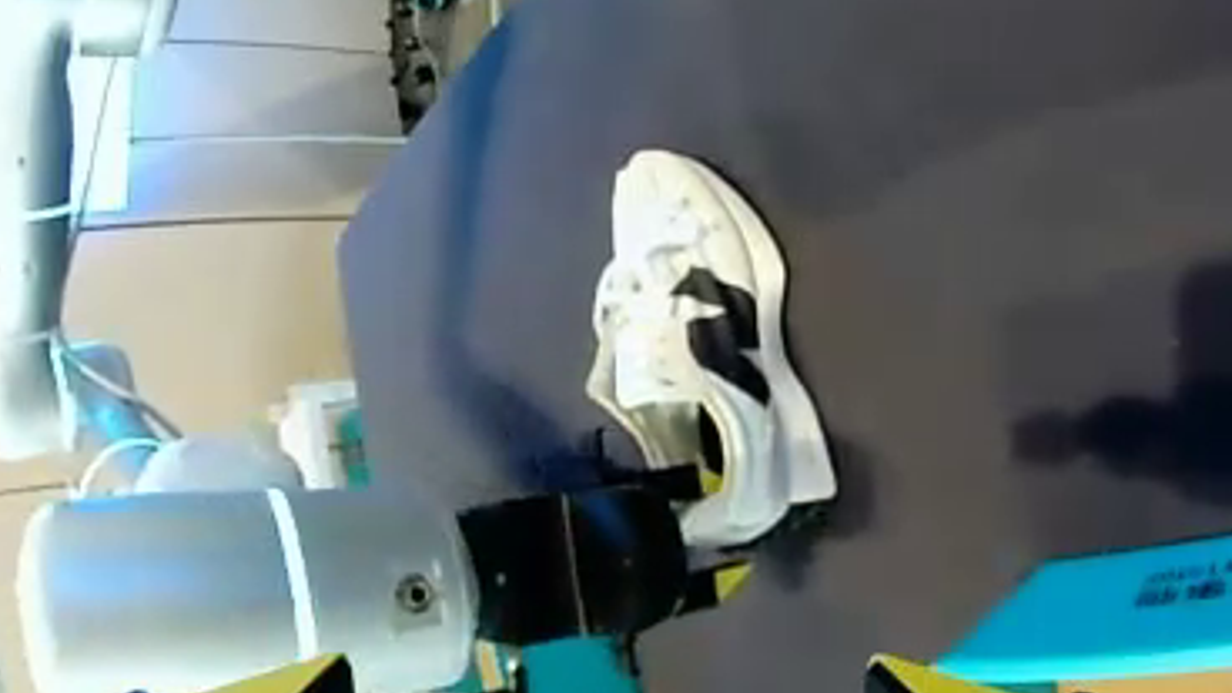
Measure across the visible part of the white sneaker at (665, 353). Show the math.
Physical size ≈ 13.1 cm
Endpoints: (590, 372), (782, 326)
Size in the image = √((782 - 590)² + (372 - 326)²) = 197 px
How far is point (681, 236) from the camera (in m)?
0.448
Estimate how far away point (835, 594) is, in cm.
46.3
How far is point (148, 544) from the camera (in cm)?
21.6
